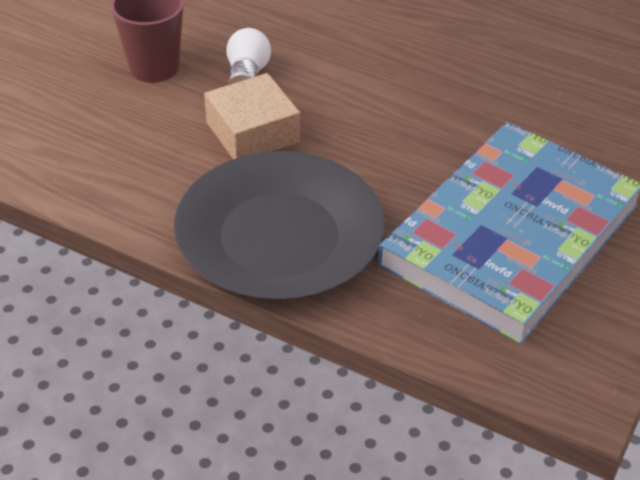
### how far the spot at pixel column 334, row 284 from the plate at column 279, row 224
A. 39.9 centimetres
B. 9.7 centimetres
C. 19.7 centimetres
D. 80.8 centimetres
B

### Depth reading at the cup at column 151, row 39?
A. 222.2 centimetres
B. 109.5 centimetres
B

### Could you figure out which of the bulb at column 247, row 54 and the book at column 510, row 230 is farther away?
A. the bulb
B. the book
A

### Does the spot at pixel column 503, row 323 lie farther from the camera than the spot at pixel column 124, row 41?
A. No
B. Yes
A

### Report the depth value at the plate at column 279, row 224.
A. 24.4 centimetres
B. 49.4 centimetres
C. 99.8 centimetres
C

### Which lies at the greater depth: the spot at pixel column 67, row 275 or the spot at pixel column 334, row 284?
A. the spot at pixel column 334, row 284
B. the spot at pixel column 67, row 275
B

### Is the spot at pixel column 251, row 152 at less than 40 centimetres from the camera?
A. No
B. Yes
A

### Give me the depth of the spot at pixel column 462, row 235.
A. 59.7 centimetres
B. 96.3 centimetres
B

